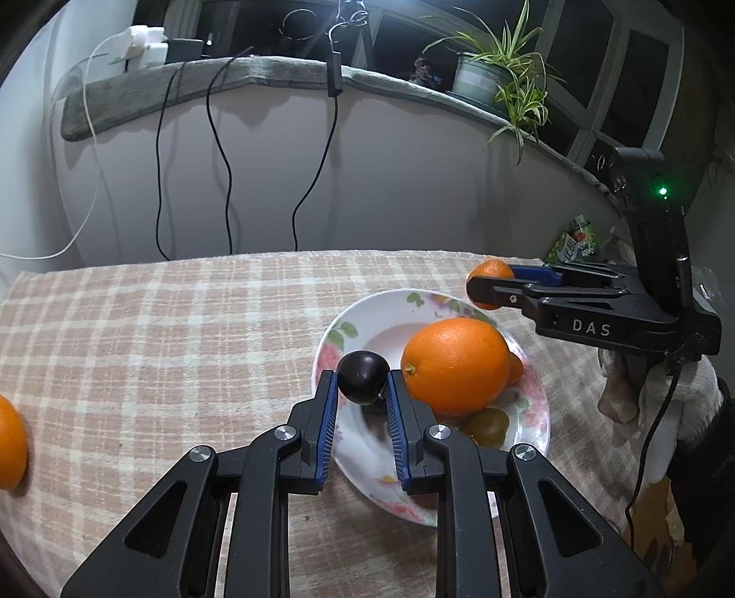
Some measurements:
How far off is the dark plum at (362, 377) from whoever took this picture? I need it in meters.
0.114 meters from the camera.
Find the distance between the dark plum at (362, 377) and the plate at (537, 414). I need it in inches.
Just about 6.1 inches.
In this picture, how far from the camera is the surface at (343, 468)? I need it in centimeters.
I'd say 12.2 centimeters.
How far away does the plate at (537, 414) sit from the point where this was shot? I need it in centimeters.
Roughly 17.4 centimeters.
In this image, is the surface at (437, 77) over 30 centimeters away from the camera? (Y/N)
Y
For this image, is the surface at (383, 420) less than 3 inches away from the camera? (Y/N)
N
